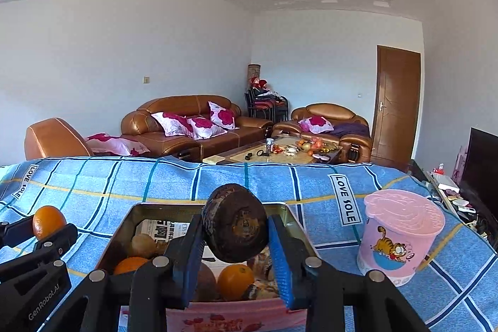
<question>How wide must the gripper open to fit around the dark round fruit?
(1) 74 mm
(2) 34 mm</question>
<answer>(2) 34 mm</answer>
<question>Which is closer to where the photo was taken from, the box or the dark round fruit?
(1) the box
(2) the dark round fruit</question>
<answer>(2) the dark round fruit</answer>
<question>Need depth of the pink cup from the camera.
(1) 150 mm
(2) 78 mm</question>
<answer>(1) 150 mm</answer>
